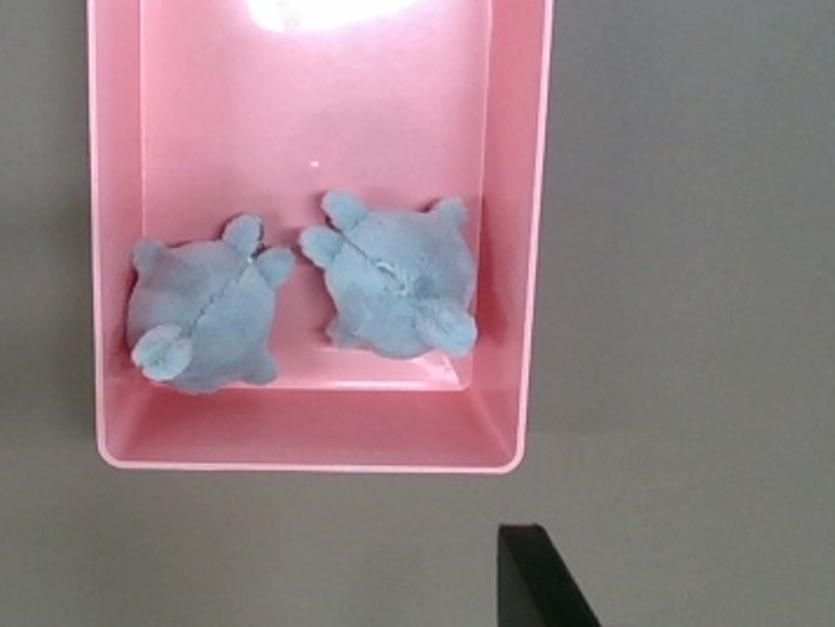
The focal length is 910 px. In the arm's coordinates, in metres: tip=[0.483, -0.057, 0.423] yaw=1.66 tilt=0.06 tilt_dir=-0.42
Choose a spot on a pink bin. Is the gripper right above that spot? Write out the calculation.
Pink bin: at (323, 176)
Going straight down, the gripper lands at: (286, 196)
Gap right in the image ≈ 0.024 m
Gap up in the image ≈ 0.013 m
Image right, in the arm's axes = (cos(yaw), sin(yaw)) = (cos(1.66), sin(1.66)) = (-0.089, 0.996)
Image up, in the arm's axes = (-sin(yaw), cos(yaw)) = (-0.996, -0.089)
Move = gap right × image right + gap up × image up = 0.024 × (-0.089, 0.996) + 0.013 × (-0.996, -0.089) = (-0.015, 0.023) m
Goal = tip + move = (0.483, -0.057) + (-0.015, 0.023) = (0.468, -0.034) m
Length of the move = √((-0.015)² + 0.023²) = 0.027 m
Lined up (within 0.02 m)? 0.027 ≥ 0.02, so no
